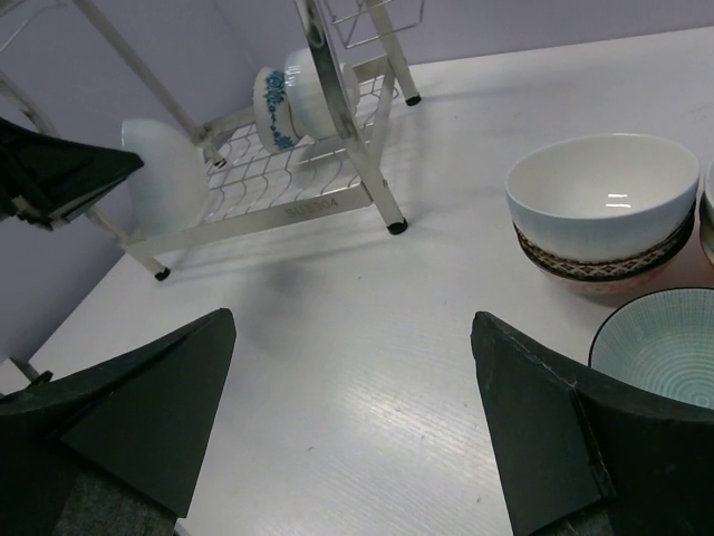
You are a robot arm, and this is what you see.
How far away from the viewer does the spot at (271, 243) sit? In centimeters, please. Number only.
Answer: 58.7
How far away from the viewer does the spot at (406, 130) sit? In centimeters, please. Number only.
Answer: 61.9
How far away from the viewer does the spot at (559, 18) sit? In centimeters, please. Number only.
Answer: 56.3
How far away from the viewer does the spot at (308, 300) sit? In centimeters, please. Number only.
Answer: 48.7
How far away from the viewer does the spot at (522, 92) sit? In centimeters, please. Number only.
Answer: 55.4
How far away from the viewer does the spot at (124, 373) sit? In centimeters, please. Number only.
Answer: 8.9
